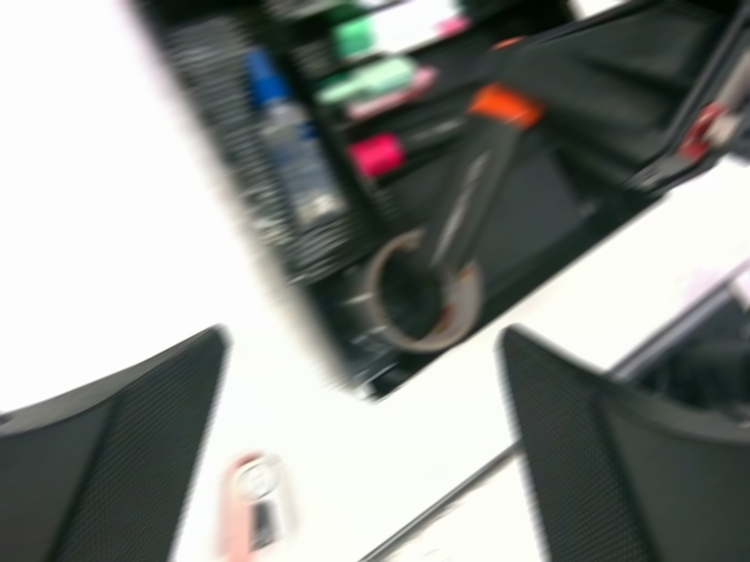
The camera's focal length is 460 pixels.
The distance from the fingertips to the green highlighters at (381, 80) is 10.3 inches.
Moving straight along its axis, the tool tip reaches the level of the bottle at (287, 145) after 7.8 inches.
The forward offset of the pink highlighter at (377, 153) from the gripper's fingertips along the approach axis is 8.7 inches.
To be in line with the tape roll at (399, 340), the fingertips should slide 0.8 inches right.
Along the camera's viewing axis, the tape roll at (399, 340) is 12.0 inches out.
